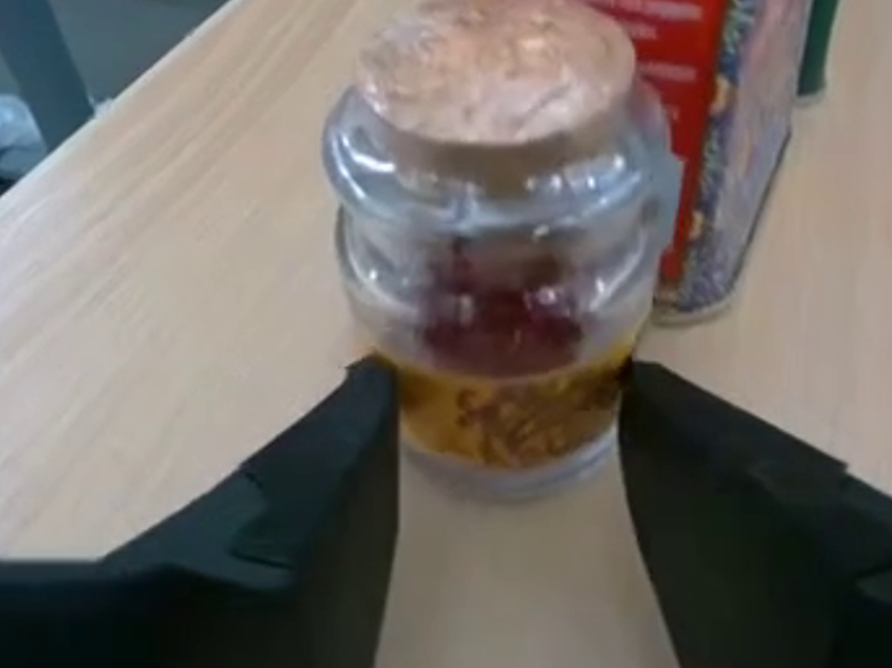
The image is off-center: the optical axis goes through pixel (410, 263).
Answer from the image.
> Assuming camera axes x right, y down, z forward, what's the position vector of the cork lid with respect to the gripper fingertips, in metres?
(-0.001, -0.040, -0.020)
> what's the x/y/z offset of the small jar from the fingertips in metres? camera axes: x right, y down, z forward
(-0.001, -0.028, -0.025)
